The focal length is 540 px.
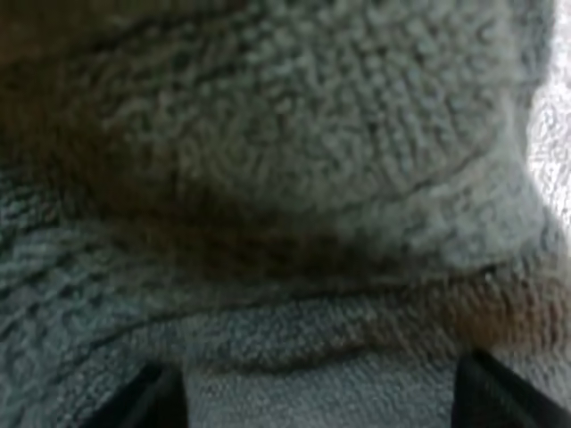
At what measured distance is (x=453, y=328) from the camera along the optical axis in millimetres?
110

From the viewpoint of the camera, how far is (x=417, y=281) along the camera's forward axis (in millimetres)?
106

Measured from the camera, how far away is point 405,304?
0.354ft
